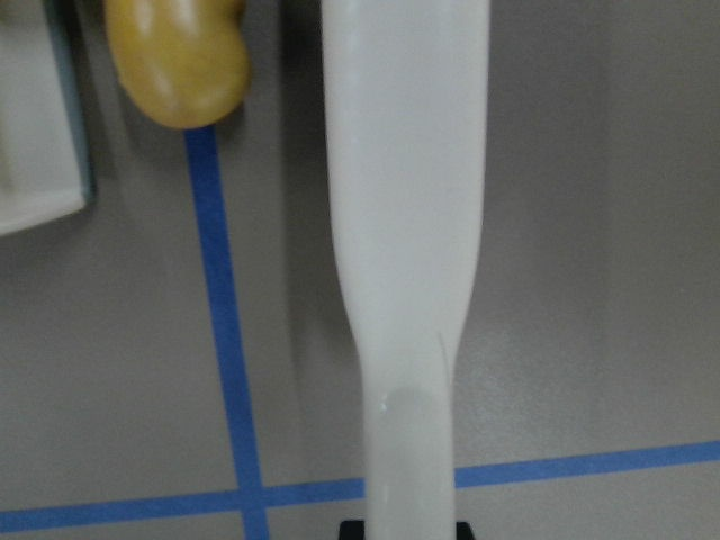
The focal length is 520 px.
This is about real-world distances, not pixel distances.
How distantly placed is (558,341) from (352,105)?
0.136 meters

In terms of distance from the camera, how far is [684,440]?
8.74 inches

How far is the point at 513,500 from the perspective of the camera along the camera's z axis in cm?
22.4

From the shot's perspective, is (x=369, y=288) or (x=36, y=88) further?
(x=36, y=88)

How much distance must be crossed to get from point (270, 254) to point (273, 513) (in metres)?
0.111

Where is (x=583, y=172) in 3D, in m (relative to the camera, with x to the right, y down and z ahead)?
(0.079, -0.034, 0.186)

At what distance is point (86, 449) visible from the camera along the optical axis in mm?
202

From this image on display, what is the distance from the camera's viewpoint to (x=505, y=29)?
0.171 m

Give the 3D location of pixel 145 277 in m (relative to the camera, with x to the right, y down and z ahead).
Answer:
(-0.076, 0.003, 0.184)

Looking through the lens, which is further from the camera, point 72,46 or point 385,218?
point 72,46

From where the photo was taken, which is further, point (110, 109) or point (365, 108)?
point (110, 109)

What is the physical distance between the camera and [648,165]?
7.37 inches

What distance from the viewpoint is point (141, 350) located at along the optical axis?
192 mm

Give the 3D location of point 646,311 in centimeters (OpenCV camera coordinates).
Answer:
(11.2, 1.7, 20.4)

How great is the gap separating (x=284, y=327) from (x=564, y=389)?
0.115 meters

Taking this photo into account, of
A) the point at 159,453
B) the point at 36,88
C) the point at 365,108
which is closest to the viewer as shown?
the point at 365,108

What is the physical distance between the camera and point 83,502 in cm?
20.8

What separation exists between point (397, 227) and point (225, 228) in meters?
0.086

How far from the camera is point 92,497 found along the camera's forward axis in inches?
8.18

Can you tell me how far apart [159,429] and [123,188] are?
93 mm

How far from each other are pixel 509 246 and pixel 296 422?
10.6 centimetres

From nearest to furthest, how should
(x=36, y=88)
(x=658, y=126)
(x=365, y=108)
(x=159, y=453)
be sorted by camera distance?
1. (x=365, y=108)
2. (x=36, y=88)
3. (x=658, y=126)
4. (x=159, y=453)

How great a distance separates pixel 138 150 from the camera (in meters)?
0.172
